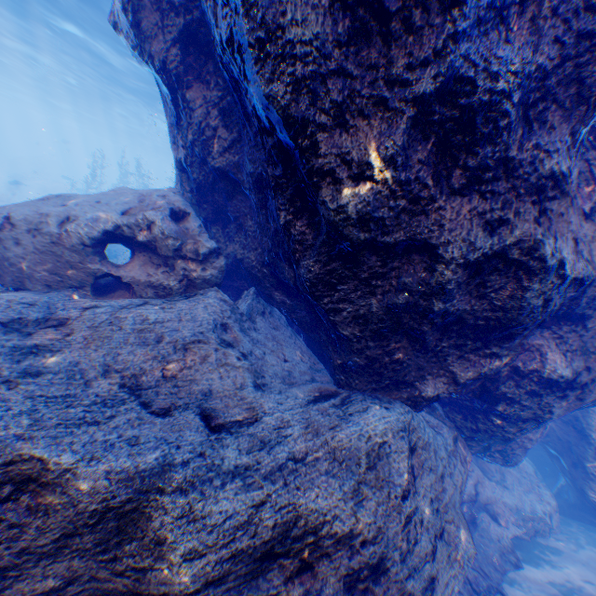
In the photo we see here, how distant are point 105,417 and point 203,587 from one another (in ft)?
5.31

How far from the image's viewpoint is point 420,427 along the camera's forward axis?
420 centimetres

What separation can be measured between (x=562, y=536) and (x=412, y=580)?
25.8ft

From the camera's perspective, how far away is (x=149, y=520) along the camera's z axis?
244 cm

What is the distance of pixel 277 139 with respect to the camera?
2.53 m

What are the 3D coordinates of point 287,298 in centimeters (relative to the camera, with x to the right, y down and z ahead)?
(-18, 1, 490)

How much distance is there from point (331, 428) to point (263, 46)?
3.50 meters

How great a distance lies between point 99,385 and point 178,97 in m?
4.06

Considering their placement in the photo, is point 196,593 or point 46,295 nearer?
point 196,593

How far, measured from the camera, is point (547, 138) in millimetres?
2648

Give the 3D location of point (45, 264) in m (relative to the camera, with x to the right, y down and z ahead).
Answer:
(-3.90, -0.51, 4.59)

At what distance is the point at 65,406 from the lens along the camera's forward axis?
2.68m

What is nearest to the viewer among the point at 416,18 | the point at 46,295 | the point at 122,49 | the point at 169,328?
the point at 416,18

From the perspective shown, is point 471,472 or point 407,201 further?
point 471,472

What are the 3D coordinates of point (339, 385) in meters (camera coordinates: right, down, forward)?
(0.60, 1.26, 4.32)

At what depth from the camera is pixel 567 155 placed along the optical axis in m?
2.88

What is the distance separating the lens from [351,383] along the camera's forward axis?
4117 mm

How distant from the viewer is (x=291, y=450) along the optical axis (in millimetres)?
3012

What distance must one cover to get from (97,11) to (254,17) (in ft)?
63.1

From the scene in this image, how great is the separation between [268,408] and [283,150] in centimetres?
272

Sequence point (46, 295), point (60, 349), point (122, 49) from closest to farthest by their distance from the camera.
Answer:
point (60, 349), point (46, 295), point (122, 49)

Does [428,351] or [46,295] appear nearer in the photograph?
[428,351]

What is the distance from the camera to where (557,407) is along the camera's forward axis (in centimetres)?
471
